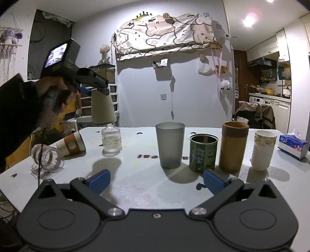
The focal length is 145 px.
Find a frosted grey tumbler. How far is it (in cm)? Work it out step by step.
Location: (170, 144)
Edge pixels: (169, 121), (174, 168)
Size in the image = √((174 − 169)² + (168 − 121)²) = 47 px
Actual size ≈ 12.4 cm
Distance from the camera = focal length × actual size / size in the image = 145 × 12.4 / 47 = 38.3 cm
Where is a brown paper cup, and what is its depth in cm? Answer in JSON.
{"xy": [70, 144], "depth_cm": 43.6}
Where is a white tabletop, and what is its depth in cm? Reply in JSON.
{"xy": [135, 180], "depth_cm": 32.7}
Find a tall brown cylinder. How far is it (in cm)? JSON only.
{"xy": [233, 146], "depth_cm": 30.7}
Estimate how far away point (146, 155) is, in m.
0.45
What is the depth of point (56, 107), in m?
0.23
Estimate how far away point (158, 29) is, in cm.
107.2
